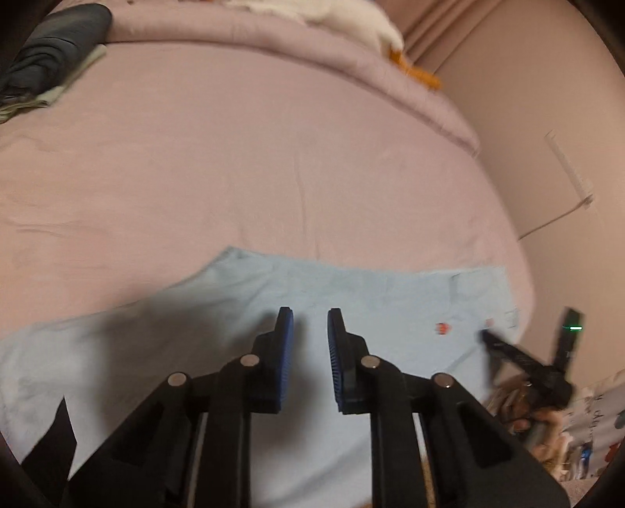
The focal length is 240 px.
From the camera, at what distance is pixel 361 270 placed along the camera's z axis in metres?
0.193

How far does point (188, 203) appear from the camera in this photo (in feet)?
0.486

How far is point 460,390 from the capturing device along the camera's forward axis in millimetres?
57

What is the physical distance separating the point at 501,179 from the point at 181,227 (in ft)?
4.694

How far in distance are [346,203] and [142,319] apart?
0.194 m

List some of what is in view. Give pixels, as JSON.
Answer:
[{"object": "wall", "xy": [547, 117]}]

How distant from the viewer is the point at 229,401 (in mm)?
56

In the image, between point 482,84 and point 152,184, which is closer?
point 152,184

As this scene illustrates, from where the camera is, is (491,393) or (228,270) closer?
(228,270)

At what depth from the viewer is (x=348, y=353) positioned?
83 millimetres

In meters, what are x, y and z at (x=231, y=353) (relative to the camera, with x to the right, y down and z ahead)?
(-0.045, 0.054, 0.120)

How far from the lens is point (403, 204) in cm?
28.1

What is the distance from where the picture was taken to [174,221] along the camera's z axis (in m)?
0.138

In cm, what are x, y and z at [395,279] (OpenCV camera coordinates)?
(7.6, 2.1, 21.0)

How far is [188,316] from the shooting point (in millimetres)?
117

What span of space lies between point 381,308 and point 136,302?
0.572ft

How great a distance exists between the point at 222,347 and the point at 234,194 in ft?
0.356

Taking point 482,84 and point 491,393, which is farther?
point 482,84
